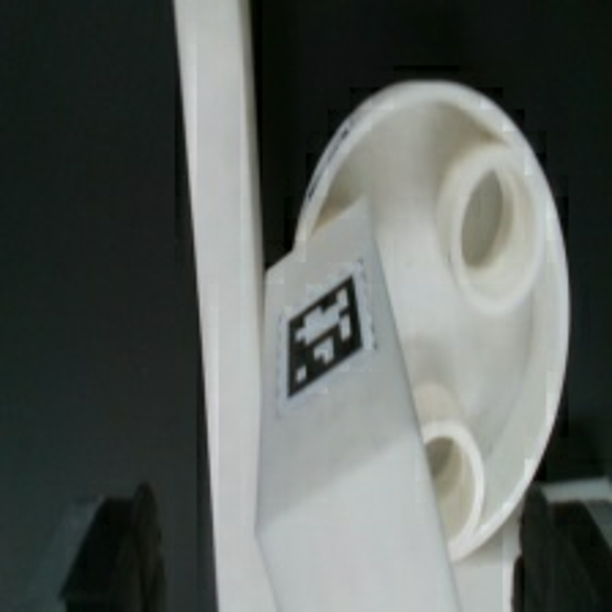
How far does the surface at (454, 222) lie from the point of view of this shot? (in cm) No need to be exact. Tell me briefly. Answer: The surface at (454, 222) is at a depth of 16 cm.
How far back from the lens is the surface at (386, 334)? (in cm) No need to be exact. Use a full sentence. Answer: The surface at (386, 334) has a depth from the camera of 10 cm.
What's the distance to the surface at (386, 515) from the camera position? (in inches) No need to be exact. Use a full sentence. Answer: Relative to the camera, the surface at (386, 515) sits at a depth of 3 in.
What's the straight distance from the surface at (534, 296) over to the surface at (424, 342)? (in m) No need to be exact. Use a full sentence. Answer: The actual distance between the surface at (534, 296) and the surface at (424, 342) is close to 0.04 m.
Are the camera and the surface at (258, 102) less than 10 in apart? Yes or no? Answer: Yes
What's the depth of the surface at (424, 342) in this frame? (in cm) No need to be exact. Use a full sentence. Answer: Relative to the camera, the surface at (424, 342) sits at a depth of 17 cm.
